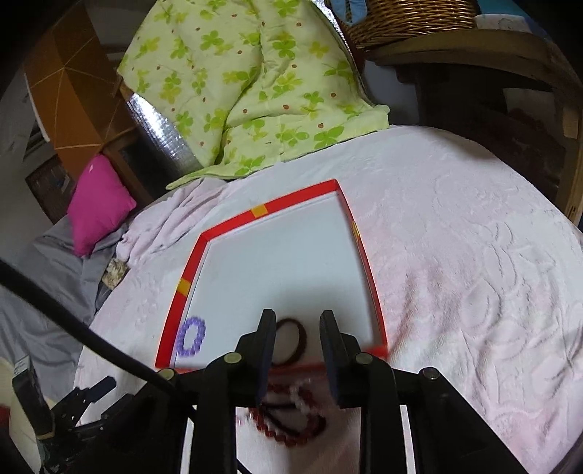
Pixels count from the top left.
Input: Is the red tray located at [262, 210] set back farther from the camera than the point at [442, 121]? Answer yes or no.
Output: no
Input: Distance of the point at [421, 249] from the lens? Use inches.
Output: 8.9 in
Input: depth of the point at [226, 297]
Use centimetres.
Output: 28.8 cm
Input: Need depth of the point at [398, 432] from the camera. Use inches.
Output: 1.7 in
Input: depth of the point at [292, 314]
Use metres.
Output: 0.230 m
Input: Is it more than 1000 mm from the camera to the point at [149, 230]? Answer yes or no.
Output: no
